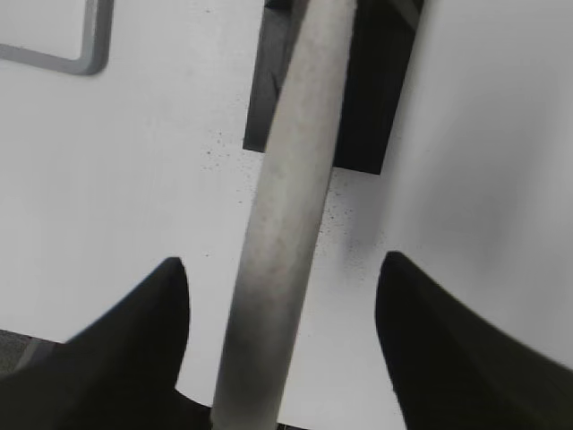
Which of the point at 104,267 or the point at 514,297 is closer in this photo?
the point at 514,297

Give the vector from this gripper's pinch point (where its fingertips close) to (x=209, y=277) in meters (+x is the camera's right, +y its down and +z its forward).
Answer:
(-0.049, 0.025, 0.158)

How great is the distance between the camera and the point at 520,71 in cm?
22.4

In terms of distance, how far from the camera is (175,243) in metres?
0.275

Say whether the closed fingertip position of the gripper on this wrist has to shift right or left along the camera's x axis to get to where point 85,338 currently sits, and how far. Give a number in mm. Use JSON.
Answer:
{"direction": "left", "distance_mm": 35}

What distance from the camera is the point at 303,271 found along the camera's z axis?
0.112m

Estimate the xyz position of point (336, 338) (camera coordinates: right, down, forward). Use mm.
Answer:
(31, 89, 281)

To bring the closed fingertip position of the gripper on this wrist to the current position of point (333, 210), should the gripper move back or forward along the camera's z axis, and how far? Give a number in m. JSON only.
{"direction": "forward", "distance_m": 0.136}

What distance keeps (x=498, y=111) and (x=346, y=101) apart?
0.078 metres

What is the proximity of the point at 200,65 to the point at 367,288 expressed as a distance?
0.533 ft

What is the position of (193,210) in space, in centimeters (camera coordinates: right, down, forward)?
(-5.8, 0.7, 26.8)

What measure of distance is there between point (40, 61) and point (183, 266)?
0.199 m

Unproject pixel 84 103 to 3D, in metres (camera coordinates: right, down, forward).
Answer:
(-0.118, -0.055, 0.257)

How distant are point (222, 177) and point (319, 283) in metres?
0.088

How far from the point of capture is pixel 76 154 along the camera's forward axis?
267mm

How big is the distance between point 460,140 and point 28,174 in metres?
0.256

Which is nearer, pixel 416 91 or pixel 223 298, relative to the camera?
pixel 416 91

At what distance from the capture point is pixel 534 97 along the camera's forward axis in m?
0.226

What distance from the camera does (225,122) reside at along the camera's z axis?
0.250 metres

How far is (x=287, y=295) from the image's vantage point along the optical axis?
0.110 meters

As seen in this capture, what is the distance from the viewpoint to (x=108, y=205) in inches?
10.77

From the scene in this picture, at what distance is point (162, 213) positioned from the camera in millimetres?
271

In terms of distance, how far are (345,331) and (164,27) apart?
0.209 meters

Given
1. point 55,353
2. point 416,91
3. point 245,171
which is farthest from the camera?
point 245,171

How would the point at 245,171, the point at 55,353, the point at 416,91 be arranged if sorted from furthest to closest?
the point at 245,171, the point at 416,91, the point at 55,353

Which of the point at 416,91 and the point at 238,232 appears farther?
the point at 238,232

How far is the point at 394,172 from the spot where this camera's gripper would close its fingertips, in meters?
0.145
